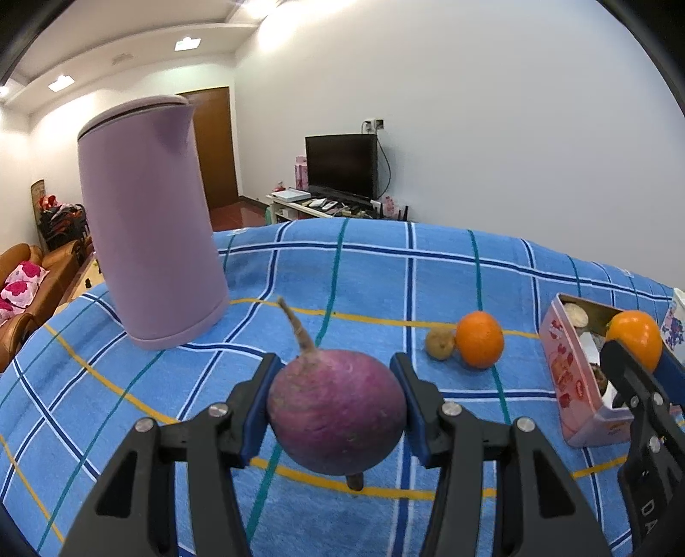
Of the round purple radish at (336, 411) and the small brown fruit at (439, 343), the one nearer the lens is the round purple radish.
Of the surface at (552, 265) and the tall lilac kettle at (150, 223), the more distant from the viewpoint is the surface at (552, 265).
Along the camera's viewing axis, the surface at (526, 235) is 40.6in out.
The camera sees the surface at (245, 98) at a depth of 113.4in.
